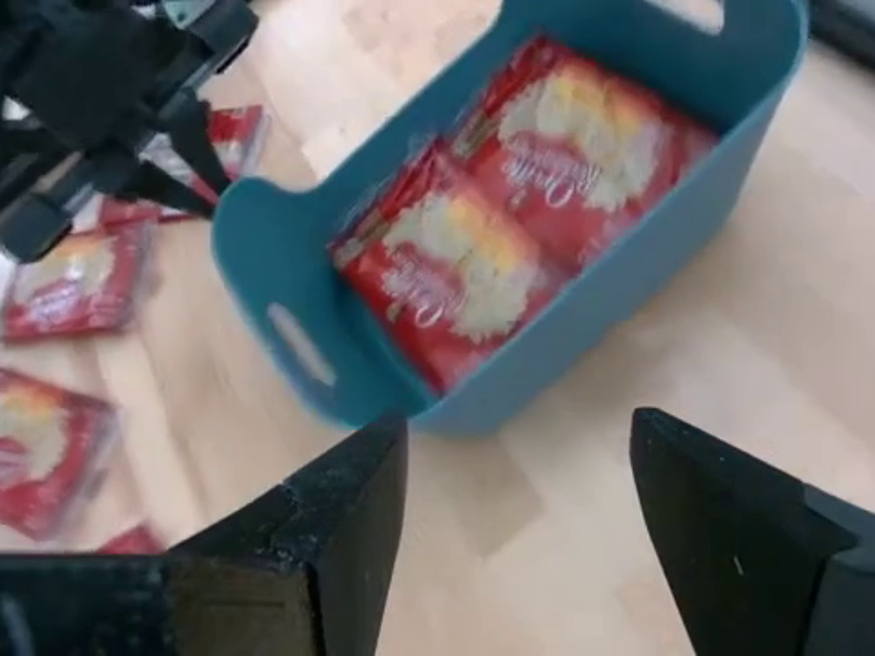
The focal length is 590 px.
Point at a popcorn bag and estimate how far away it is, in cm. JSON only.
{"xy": [576, 148], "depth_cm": 33.8}
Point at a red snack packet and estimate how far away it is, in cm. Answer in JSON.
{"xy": [33, 436], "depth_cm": 45.5}
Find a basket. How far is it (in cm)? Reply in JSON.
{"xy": [722, 73], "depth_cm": 29.6}
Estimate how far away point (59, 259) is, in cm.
51.9
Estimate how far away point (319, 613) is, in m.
0.061
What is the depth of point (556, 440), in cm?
33.0
